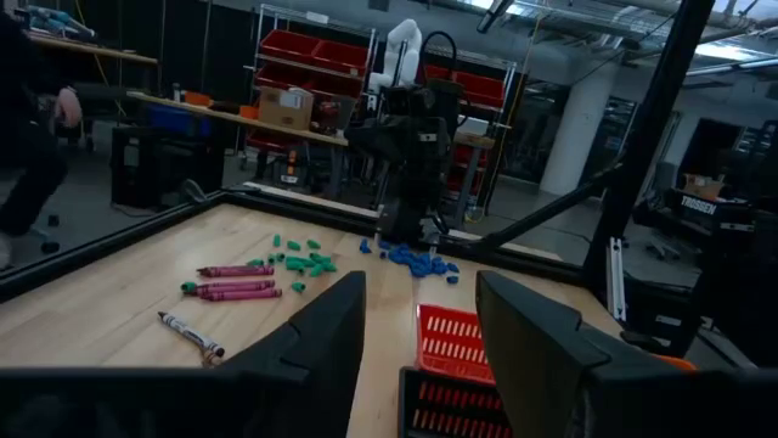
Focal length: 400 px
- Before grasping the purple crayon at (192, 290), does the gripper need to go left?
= Yes.
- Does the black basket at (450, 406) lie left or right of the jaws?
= right
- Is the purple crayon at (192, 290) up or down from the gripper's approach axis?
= down
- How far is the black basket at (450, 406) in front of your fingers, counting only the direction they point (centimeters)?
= 15.4
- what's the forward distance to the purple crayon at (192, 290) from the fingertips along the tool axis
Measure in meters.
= 0.297
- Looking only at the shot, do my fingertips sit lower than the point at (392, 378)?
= No.
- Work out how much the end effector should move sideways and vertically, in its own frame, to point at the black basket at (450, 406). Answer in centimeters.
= right: 3.7, then down: 19.6
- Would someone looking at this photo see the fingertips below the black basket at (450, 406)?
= No.
